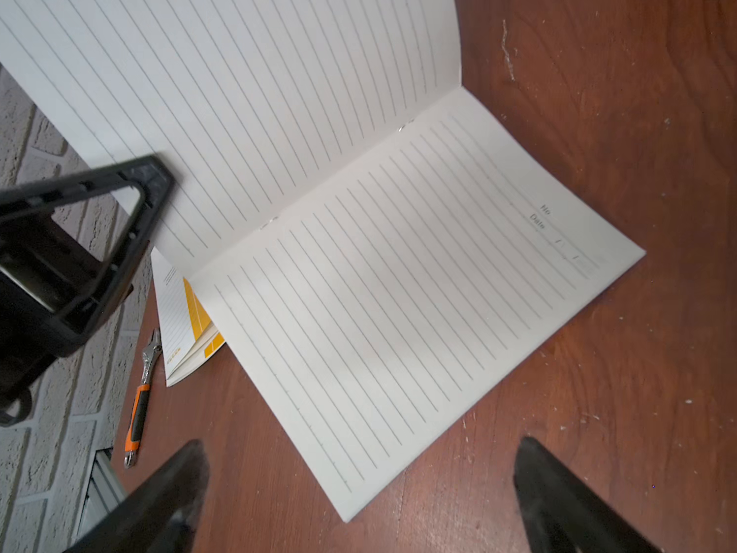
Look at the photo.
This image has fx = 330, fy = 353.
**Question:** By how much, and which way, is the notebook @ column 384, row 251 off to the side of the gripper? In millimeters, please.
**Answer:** 10 right

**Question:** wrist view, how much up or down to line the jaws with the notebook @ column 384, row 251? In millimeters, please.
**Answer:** 6 up

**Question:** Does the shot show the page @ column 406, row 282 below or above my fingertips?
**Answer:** above

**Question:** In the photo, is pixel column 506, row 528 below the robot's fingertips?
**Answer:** yes

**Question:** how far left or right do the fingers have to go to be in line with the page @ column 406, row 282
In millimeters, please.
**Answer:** 24 right

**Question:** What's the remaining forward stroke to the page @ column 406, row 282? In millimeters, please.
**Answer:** 119

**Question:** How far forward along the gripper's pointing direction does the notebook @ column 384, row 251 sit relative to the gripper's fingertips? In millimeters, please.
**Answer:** 126

